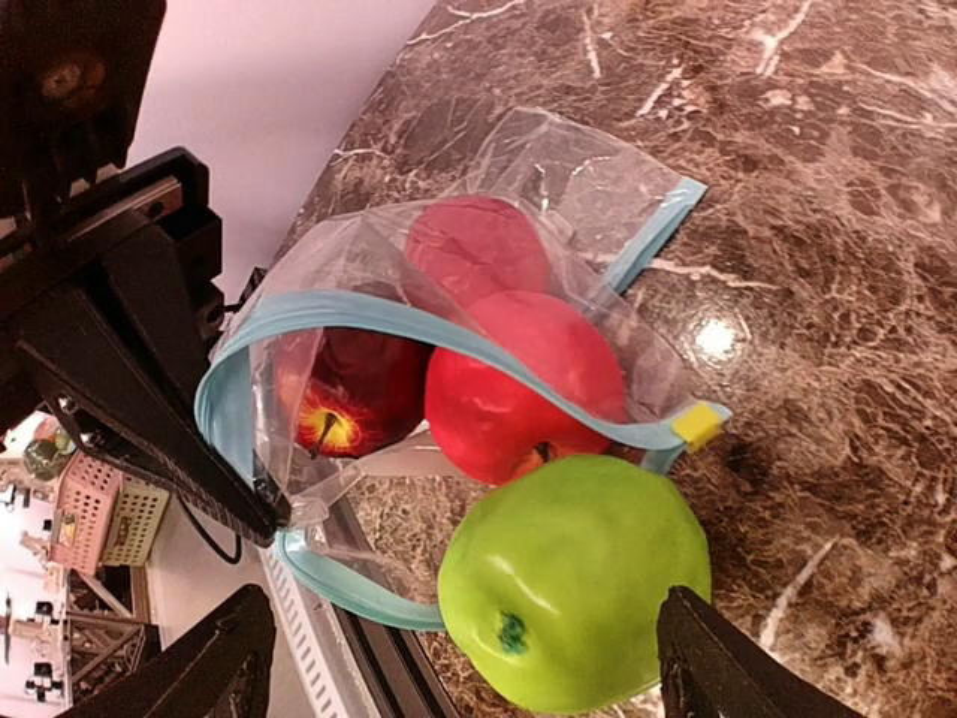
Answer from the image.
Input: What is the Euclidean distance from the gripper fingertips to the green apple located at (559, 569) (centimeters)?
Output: About 2.9 cm
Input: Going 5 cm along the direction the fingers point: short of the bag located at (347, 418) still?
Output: Yep
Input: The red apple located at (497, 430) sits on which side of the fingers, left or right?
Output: Right
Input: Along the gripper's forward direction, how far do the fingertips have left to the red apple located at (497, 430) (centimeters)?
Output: About 8.0 cm
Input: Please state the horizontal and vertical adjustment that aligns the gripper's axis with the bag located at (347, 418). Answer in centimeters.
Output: Left 4.8 cm; down 2.0 cm
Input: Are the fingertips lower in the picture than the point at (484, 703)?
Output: Nope
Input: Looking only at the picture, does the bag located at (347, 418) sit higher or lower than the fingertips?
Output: Higher
